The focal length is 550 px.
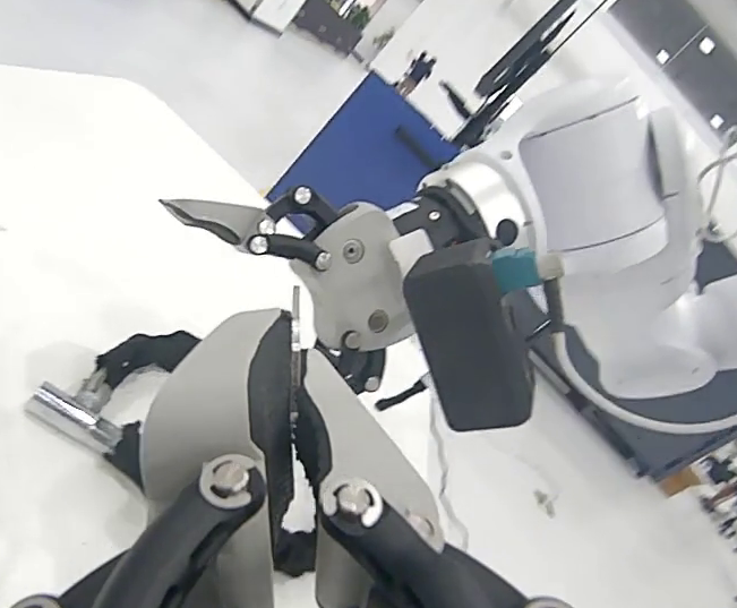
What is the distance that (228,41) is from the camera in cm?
456.4

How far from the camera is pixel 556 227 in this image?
0.318m

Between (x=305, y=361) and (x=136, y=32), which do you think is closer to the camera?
(x=305, y=361)

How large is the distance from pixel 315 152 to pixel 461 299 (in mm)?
1089

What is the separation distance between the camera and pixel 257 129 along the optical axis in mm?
3479

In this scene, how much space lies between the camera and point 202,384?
4.06 inches

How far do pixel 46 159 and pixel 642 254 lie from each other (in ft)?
1.497

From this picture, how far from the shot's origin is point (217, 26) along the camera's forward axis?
4.650 m

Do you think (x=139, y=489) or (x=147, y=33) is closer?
(x=139, y=489)

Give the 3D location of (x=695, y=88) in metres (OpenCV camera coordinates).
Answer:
(3.186, -2.092, 5.795)

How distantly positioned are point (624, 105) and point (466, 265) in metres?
0.173

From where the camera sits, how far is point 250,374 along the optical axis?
0.349 ft

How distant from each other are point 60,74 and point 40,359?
433 millimetres

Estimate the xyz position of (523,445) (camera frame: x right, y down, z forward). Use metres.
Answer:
(0.786, 0.720, 2.807)

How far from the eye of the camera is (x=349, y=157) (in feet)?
3.937

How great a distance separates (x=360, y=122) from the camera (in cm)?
119.2

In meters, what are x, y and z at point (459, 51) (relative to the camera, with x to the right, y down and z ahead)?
(0.932, -2.629, 6.045)

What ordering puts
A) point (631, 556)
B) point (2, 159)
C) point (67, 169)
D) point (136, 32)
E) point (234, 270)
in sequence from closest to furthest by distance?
point (2, 159) → point (67, 169) → point (234, 270) → point (631, 556) → point (136, 32)

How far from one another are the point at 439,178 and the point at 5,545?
274 mm

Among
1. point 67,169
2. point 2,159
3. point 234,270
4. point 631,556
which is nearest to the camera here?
point 2,159

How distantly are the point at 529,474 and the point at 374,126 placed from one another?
1970 mm

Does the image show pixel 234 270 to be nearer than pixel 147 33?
Yes

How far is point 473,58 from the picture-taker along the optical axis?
5.961m
